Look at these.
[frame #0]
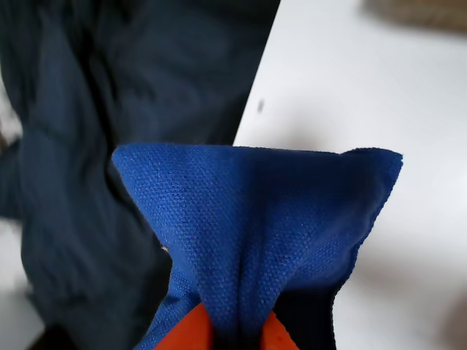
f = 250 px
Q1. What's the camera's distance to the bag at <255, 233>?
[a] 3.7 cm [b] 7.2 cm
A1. b

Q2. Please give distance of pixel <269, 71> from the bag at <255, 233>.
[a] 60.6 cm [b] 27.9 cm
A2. b

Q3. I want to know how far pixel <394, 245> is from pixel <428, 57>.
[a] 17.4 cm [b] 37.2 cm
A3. a

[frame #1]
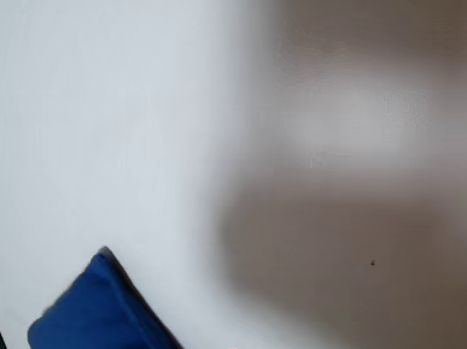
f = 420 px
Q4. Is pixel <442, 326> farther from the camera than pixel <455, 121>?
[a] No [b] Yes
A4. b

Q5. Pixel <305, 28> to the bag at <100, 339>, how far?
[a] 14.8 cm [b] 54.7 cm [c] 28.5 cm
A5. a

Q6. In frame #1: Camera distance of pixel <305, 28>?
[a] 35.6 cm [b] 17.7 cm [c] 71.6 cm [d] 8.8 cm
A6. d

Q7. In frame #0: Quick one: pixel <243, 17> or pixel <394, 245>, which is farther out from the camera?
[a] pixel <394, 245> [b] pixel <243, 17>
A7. b

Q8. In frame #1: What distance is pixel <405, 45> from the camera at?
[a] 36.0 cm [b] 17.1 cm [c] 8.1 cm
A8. c

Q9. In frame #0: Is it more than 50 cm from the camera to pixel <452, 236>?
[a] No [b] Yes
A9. a

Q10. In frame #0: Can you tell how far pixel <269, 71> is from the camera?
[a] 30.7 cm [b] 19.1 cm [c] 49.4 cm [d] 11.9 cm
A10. a

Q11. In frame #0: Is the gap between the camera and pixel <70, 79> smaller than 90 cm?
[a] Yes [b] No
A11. a

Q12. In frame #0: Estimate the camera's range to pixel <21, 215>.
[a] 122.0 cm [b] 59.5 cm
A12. b

